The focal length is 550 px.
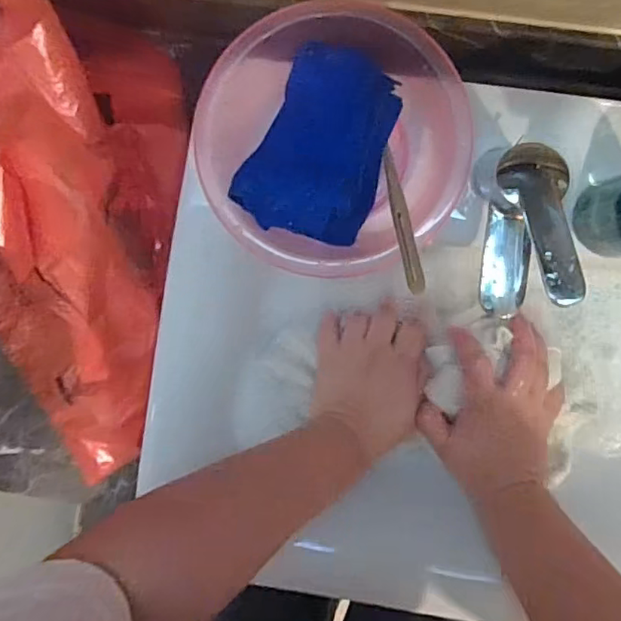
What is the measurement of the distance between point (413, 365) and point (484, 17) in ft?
1.005

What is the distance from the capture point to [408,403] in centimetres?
49.5

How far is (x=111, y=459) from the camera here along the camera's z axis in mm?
630

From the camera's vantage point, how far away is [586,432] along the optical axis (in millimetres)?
522

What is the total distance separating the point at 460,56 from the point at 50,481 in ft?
2.015

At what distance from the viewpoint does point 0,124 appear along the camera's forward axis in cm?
50.6

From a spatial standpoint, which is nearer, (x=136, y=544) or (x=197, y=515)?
(x=136, y=544)

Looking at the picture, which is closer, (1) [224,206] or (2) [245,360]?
(1) [224,206]

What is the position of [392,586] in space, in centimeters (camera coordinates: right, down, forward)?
(7.4, 22.9, 51.1)

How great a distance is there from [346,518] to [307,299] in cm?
20.2

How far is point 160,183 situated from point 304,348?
8.10 inches

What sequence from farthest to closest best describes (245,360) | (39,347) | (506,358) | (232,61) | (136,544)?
(39,347) → (245,360) → (506,358) → (232,61) → (136,544)

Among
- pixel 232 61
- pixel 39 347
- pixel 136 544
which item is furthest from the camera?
pixel 39 347

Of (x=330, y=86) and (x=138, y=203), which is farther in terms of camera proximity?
(x=138, y=203)

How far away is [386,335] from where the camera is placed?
512mm

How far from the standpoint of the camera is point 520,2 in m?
0.395

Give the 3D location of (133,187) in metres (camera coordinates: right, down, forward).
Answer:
(-0.154, -0.113, 0.501)

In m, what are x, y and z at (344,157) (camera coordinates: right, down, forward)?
(0.028, -0.122, 0.421)

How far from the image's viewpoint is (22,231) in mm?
547

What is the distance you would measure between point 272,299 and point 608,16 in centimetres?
37.6

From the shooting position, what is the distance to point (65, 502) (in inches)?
25.01

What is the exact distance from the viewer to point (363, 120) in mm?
416

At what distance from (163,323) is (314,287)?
5.47 inches
